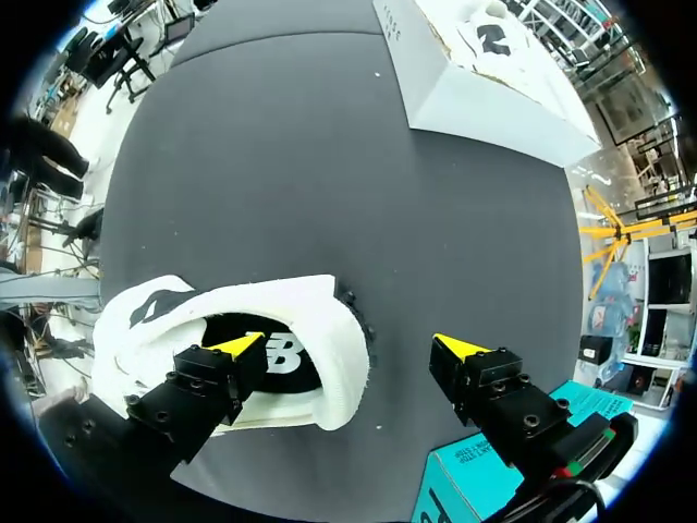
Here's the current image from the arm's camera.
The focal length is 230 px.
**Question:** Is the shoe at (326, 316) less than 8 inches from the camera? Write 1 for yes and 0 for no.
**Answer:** 1

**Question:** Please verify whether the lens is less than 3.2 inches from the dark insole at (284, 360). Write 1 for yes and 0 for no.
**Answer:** 0

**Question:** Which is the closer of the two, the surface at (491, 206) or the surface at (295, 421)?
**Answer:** surface at (295, 421)

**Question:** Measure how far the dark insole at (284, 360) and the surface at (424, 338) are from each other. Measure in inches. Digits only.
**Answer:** 4.9

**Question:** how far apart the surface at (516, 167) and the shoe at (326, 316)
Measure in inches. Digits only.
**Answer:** 11.5

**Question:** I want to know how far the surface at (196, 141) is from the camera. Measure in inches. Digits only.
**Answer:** 7.5

